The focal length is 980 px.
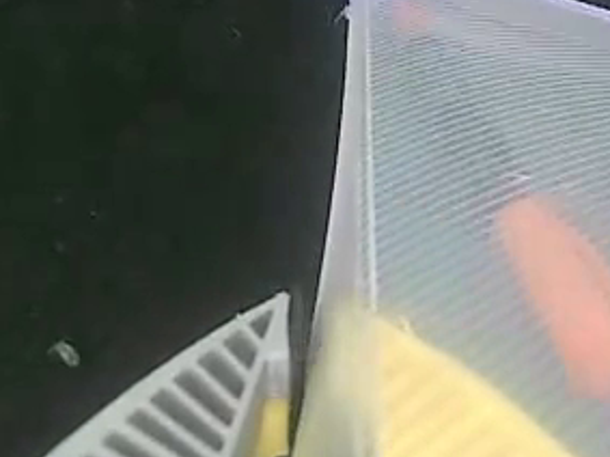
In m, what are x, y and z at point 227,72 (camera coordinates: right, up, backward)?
(-0.019, 0.038, -0.240)

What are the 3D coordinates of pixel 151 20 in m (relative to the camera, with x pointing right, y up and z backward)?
(-0.036, 0.050, -0.237)

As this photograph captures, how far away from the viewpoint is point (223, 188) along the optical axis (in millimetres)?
239

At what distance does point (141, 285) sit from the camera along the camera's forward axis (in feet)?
0.775

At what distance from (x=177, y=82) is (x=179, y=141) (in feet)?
0.046

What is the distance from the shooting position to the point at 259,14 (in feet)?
0.792

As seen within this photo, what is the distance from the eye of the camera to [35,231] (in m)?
0.233

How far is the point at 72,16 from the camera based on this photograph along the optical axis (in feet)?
0.770

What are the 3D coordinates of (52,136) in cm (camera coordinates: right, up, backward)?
(-5.8, 2.1, -23.4)

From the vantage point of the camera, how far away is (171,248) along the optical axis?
23.7cm

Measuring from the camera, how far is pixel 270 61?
0.242 m

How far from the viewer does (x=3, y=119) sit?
0.761 ft

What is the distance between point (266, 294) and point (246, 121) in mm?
42

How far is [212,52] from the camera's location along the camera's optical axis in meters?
0.240

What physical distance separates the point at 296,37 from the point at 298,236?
0.162 ft
